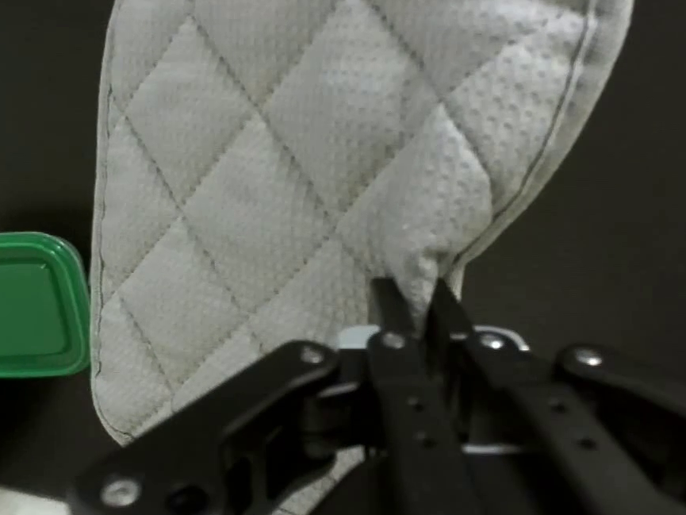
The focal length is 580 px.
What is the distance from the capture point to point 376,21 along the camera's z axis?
16.2 cm

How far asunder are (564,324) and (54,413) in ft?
1.120

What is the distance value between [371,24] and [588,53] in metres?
0.057

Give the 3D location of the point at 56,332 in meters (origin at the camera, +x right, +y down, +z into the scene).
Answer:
(-0.170, 0.044, 0.333)

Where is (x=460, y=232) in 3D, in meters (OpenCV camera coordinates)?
(0.031, -0.007, 0.159)

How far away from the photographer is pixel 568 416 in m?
0.098

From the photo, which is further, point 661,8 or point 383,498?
point 661,8

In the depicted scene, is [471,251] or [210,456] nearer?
[210,456]

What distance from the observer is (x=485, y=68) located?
0.153 m

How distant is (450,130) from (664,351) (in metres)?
0.292

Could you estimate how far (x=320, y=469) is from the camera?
12.2 centimetres

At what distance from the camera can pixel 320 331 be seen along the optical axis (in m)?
0.181

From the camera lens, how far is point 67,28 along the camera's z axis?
0.308 m

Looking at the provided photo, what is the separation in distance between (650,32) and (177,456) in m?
0.323

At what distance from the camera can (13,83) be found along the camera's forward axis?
1.042 feet

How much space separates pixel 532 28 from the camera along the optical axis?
0.496 ft

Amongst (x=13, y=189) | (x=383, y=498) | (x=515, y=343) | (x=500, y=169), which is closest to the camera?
(x=383, y=498)

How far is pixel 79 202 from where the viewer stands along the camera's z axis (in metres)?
0.340

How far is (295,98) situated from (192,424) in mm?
113

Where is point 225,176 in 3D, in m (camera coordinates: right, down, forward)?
(-0.040, -0.028, 0.197)

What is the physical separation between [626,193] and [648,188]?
1.1cm

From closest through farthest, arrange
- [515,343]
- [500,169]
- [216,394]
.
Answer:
[216,394] → [515,343] → [500,169]

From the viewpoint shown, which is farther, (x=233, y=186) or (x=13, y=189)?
(x=13, y=189)
